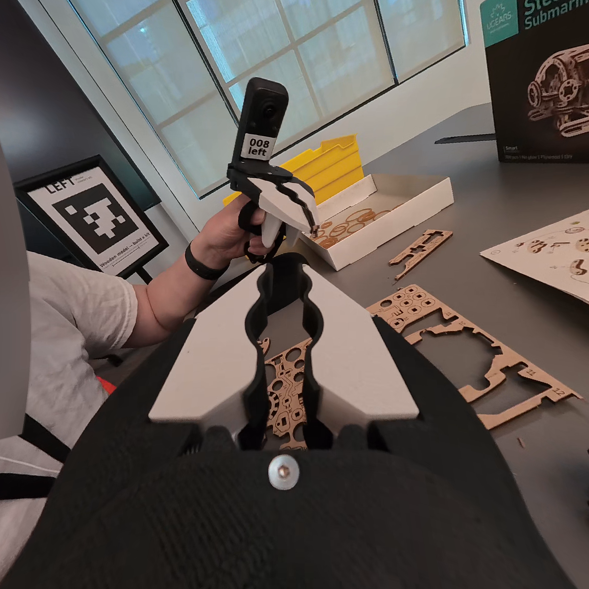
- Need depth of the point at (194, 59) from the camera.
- 222.3 centimetres
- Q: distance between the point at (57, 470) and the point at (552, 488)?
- 35.0 centimetres
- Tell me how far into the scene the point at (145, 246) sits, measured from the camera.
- 82.9 centimetres
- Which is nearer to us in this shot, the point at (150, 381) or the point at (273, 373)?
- The point at (150, 381)
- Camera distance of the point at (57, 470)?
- 23.7 centimetres
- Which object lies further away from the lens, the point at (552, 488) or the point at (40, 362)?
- The point at (40, 362)
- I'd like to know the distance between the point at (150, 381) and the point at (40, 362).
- 28.5 centimetres
